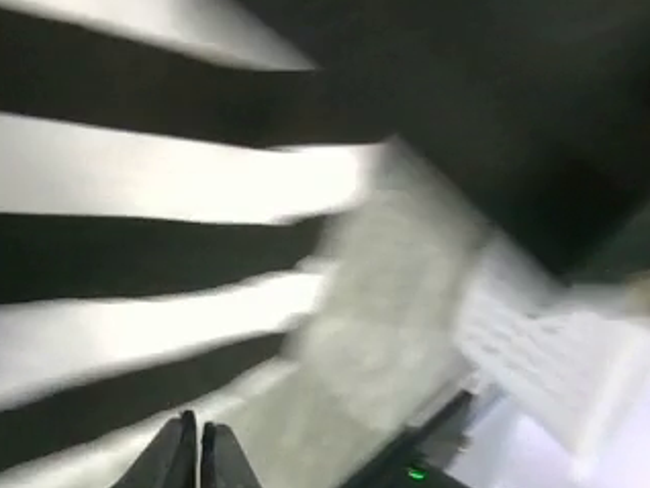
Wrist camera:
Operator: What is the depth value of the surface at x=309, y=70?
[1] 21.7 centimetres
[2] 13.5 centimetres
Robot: 2
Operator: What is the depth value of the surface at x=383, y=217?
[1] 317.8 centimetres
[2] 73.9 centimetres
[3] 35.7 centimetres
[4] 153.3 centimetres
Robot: 3
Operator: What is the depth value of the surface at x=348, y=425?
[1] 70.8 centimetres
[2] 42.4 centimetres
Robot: 2
